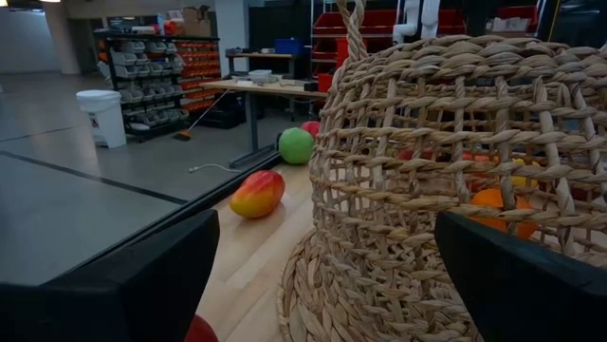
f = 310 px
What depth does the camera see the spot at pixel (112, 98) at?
9.6 feet
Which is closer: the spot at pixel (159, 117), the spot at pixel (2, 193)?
The spot at pixel (2, 193)
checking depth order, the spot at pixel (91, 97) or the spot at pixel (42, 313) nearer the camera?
The spot at pixel (42, 313)
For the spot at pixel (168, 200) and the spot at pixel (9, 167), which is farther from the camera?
The spot at pixel (9, 167)
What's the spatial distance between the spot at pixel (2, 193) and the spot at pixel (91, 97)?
3.6 feet
